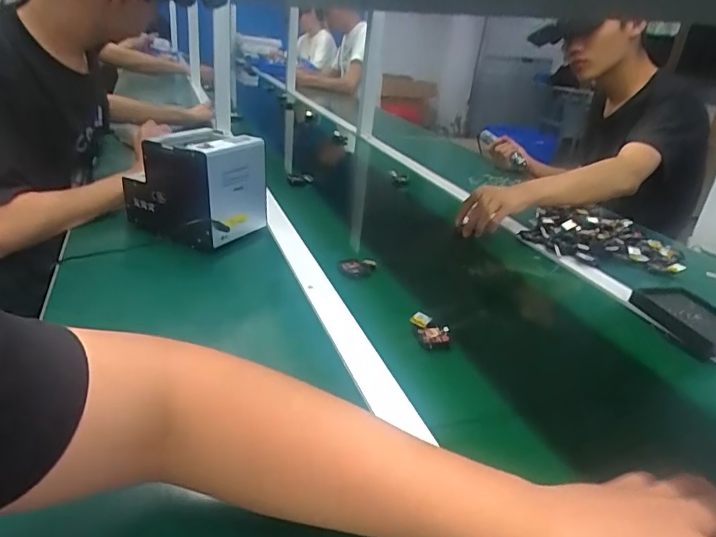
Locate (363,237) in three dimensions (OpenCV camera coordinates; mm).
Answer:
(15, -83, 1336)

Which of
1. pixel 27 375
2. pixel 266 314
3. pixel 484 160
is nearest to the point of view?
pixel 27 375

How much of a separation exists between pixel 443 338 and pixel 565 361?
66.3 centimetres

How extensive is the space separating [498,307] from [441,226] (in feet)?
0.85

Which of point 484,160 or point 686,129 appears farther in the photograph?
point 484,160

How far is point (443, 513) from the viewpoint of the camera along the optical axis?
0.28 m

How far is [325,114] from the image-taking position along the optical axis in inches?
86.68

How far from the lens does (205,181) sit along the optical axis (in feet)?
2.53

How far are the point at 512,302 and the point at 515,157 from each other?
1.222 ft

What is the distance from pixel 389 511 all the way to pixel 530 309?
1.08 m

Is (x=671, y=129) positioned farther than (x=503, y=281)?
No

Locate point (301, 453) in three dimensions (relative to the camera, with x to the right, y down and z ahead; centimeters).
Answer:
(-3.4, 11.0, 29.7)

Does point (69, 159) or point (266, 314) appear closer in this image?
point (266, 314)

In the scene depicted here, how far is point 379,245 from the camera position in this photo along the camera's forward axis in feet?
4.42

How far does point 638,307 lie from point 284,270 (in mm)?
495

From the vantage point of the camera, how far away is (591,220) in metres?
0.88

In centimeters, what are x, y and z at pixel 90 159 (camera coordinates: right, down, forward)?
(-54.9, -22.4, 102.4)

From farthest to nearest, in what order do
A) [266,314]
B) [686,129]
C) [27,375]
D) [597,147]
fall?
[597,147] → [686,129] → [266,314] → [27,375]

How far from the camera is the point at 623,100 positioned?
3.878 ft

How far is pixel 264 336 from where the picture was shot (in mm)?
584

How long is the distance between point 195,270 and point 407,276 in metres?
0.78

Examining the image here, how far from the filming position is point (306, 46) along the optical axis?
2.26 metres

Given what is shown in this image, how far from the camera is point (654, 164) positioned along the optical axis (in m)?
0.95
